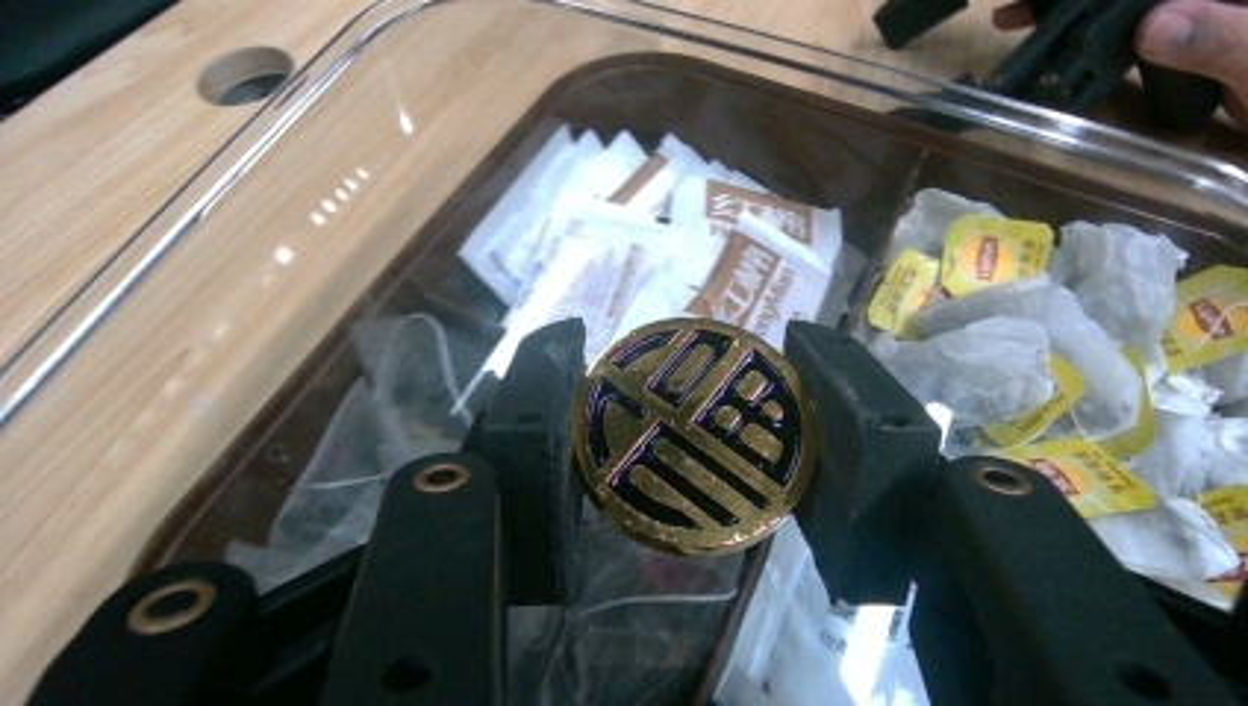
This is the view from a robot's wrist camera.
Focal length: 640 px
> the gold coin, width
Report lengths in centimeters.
Side to side, the width of the gold coin is about 3.6 cm.
